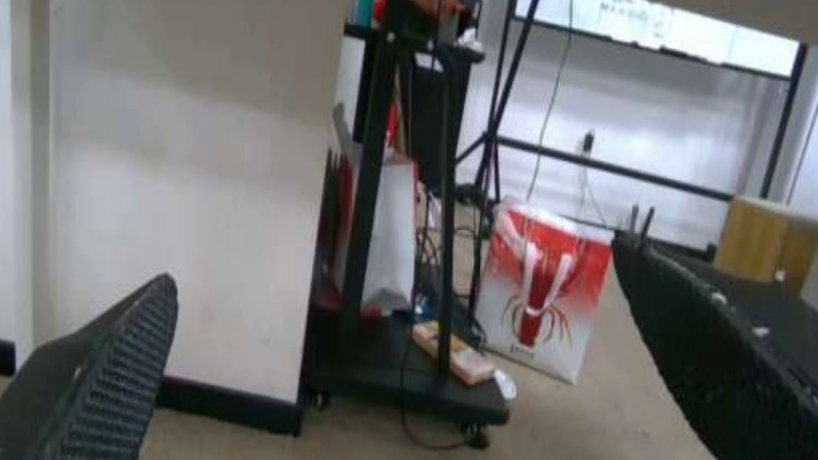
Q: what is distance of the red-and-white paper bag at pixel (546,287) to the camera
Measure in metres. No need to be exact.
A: 1.34
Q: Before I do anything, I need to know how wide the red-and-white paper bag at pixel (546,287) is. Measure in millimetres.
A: 289
